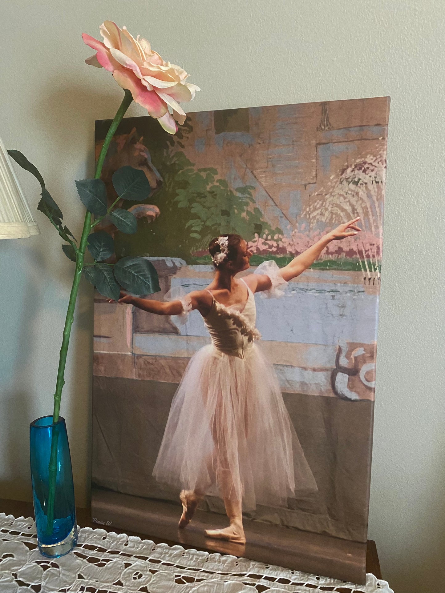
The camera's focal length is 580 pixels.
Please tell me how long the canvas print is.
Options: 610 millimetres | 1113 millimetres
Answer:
610 millimetres
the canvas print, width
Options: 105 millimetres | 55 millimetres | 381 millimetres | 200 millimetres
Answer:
381 millimetres
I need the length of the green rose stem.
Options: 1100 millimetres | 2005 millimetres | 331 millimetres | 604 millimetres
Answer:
604 millimetres
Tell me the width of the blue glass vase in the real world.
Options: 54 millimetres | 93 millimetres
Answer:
54 millimetres
